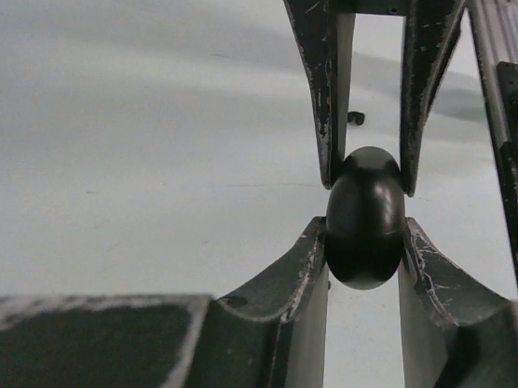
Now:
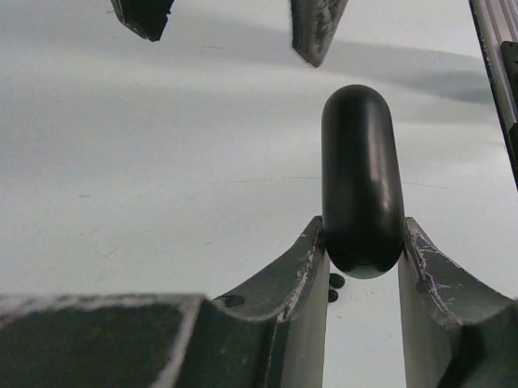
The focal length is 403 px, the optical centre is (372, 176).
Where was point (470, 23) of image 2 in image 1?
[469, 42]
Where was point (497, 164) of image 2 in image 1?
[485, 180]
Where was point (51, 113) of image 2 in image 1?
[65, 113]
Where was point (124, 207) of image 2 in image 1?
[128, 205]
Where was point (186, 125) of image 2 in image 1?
[191, 129]
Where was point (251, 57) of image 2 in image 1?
[255, 66]
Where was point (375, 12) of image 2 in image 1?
[378, 28]
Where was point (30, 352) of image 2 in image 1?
on the gripper
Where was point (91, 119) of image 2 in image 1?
[102, 120]
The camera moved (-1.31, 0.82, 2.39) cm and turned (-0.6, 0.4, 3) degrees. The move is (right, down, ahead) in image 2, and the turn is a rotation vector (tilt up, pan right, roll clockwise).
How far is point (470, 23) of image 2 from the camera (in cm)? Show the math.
Match in image 1: (469, 42)
Lens distortion: small
With the camera's turn undone = (469, 42) rotated by (0.6, -0.4, -3) degrees = (459, 33)
Shift in x = 459 - 470 = -11 px
Pixels from centre = 459 - 372 = 87 px
Depth = (focal length * move right - pixels from centre * move ahead) / shift = (403 * (-1.31) - 87 * 2.39) / (-11) = (-527.93 - 207.93) / (-11) = -735.86 / (-11) = 66.9 cm
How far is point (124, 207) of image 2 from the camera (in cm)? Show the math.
Match in image 1: (128, 205)
Lens distortion: small
With the camera's turn undone = (128, 205) rotated by (0.6, -0.4, -3) degrees = (126, 214)
Shift in y = 214 - 207 = 7 px, too small to triangulate
Estimated depth: about 38.2 cm
